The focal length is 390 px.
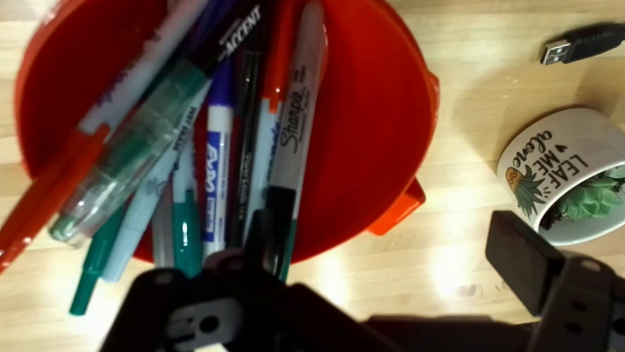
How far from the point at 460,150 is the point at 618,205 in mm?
100

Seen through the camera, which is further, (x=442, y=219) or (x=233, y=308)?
(x=442, y=219)

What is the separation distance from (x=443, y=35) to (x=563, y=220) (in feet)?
0.550

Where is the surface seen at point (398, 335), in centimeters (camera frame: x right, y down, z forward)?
(1.9, 3.5, 8.6)

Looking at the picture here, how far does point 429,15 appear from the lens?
0.197 metres

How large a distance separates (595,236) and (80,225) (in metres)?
0.306

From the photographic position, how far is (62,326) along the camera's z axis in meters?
0.343

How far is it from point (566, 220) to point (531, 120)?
3.08 inches

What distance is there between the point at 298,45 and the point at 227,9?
0.029 m

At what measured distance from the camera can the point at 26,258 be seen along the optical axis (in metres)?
0.272

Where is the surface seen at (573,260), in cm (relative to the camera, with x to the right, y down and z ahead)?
(7.9, 2.6, 11.9)

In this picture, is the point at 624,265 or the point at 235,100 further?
the point at 624,265

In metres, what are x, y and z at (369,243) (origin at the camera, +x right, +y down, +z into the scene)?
(0.049, 0.057, 0.333)

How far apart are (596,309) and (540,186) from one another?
0.170m

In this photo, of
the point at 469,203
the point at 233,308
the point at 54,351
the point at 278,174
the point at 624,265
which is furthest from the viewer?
the point at 624,265

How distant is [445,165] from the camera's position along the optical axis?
0.279 m

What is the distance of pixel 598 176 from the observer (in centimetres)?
24.7

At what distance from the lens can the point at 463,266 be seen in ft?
1.274

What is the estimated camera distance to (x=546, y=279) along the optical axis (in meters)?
0.123

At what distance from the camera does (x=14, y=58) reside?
0.177 m

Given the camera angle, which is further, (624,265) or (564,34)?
(624,265)

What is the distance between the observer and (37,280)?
0.292 metres

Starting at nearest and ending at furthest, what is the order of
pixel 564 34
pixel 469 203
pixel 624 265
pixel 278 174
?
pixel 278 174, pixel 564 34, pixel 469 203, pixel 624 265
